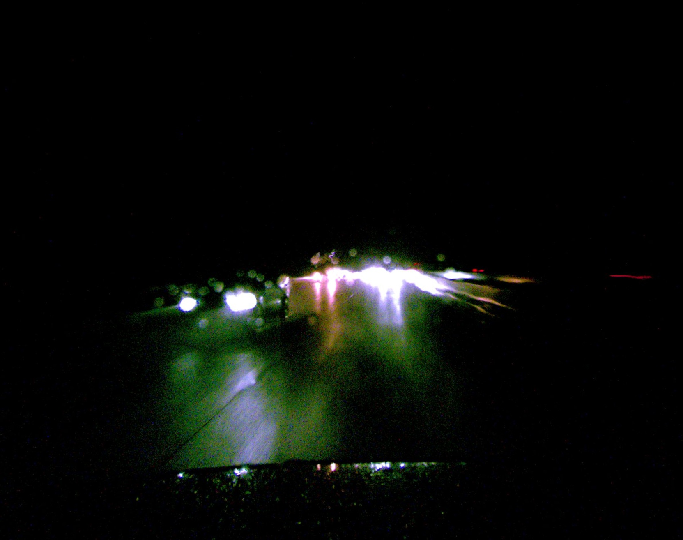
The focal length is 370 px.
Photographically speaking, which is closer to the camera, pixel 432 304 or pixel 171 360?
pixel 171 360

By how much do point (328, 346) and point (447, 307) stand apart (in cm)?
764

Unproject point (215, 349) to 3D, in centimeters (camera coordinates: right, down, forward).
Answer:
(-281, 178, 868)

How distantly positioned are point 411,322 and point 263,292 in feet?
13.9

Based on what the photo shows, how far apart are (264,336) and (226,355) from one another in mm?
1823

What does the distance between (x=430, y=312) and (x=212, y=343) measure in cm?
740

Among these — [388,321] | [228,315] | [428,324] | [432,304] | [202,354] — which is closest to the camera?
[202,354]

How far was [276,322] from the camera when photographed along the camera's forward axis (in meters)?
12.1

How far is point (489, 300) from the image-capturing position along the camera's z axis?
11.1 m

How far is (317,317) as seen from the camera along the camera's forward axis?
43.0ft

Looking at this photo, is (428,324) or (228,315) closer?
(228,315)

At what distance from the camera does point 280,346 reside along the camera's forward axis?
8.36 m

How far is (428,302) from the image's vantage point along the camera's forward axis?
660 inches

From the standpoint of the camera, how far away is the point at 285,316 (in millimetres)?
11735

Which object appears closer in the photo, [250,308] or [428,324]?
[250,308]

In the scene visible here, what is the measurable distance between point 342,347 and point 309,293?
57.4 feet

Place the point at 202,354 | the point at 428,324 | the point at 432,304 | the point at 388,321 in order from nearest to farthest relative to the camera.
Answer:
1. the point at 202,354
2. the point at 428,324
3. the point at 388,321
4. the point at 432,304

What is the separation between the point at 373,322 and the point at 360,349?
3.43 m

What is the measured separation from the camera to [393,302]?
17.3 metres

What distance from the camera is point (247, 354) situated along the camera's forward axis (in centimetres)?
780

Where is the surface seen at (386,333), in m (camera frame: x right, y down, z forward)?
(1.12, 1.59, 9.31)

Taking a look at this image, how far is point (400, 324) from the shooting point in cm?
1053

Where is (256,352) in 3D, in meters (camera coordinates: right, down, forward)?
(-1.76, 1.70, 7.93)
